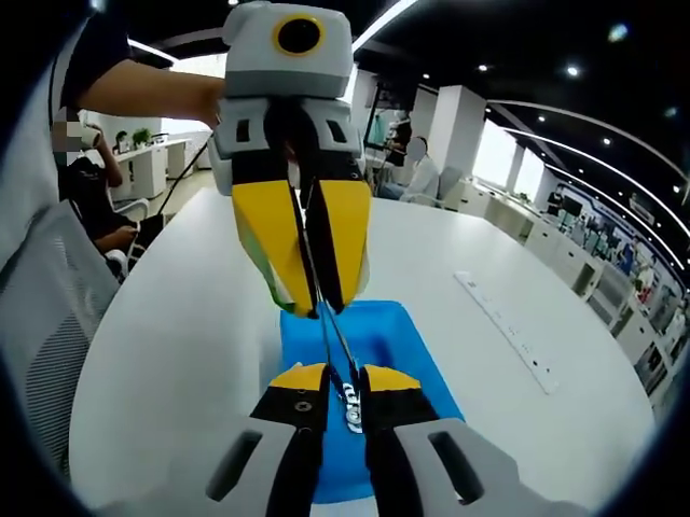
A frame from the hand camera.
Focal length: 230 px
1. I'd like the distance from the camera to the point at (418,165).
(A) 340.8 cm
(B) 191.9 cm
(B) 191.9 cm
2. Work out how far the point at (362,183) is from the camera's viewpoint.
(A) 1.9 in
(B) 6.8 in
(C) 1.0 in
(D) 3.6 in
(D) 3.6 in
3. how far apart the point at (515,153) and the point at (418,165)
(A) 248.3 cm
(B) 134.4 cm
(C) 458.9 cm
(C) 458.9 cm
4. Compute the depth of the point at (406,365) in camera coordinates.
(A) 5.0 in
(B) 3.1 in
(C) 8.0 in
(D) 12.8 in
(C) 8.0 in
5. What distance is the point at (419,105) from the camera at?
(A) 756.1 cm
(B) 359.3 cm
(B) 359.3 cm
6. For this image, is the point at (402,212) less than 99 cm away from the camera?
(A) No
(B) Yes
(B) Yes
